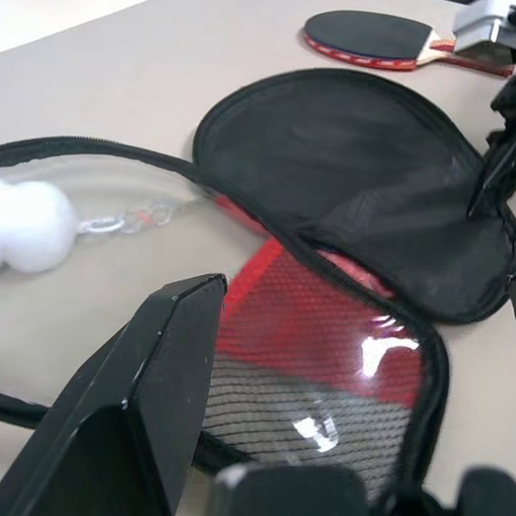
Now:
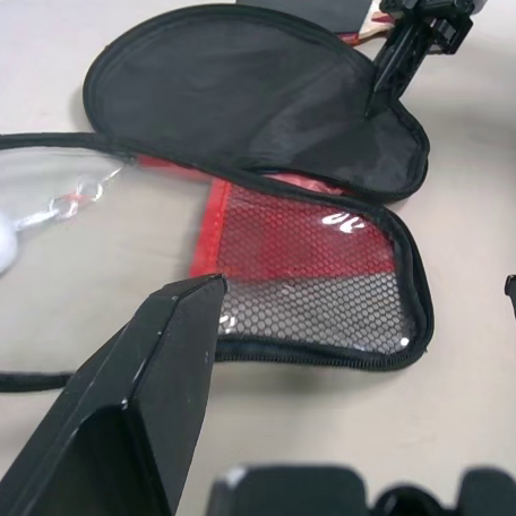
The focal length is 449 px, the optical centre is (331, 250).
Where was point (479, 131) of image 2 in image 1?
out of view
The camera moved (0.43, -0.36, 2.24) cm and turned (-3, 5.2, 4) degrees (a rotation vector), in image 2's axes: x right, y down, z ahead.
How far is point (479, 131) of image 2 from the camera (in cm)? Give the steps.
Match in image 1: out of view, so can't triangulate
Depth by eye ≈ 35.5 cm
